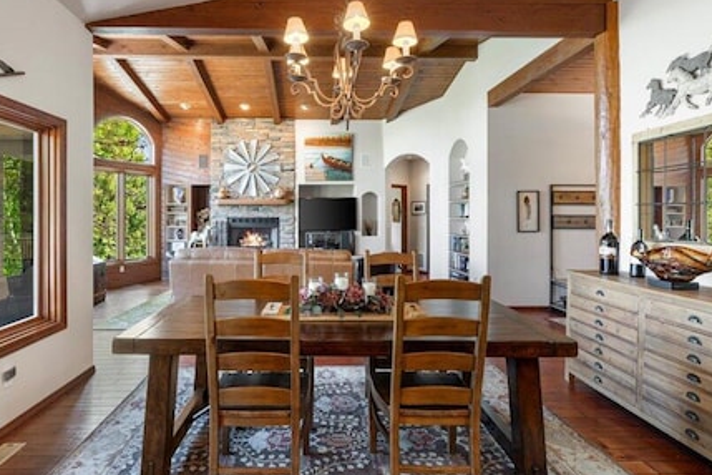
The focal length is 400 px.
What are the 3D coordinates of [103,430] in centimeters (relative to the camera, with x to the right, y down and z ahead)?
(-158, 120, 236)

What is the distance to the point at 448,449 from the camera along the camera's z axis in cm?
235

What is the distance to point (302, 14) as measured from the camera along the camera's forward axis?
10.8 ft

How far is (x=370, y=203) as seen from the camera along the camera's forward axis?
347 inches

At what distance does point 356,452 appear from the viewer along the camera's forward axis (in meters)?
2.27

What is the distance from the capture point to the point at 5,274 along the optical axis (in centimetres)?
260

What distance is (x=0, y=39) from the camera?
2.16m

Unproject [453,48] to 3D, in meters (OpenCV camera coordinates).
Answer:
(1.39, -2.76, 5.87)

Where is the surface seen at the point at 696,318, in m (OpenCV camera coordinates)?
(1.79, 0.42, 2.32)

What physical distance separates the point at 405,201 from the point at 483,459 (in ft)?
25.2

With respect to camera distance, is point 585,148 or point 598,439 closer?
point 598,439

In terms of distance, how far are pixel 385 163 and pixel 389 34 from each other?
16.9ft

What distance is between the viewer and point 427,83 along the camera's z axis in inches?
273

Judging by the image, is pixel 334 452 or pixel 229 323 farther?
pixel 334 452

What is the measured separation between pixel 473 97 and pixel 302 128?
3.81 meters

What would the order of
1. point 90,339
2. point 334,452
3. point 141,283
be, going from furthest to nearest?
1. point 141,283
2. point 90,339
3. point 334,452

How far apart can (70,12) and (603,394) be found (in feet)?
15.9

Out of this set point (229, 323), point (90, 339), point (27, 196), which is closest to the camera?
point (229, 323)

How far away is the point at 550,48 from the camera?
431 cm

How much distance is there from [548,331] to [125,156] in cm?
802

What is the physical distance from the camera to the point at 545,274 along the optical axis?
5.82 meters

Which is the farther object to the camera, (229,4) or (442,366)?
(229,4)

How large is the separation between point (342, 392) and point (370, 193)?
6092 millimetres
